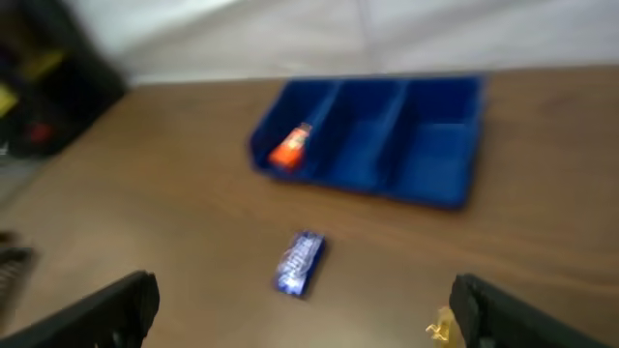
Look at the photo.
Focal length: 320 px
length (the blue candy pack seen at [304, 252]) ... 77 millimetres
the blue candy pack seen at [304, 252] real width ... 41 millimetres
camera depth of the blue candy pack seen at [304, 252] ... 381 millimetres
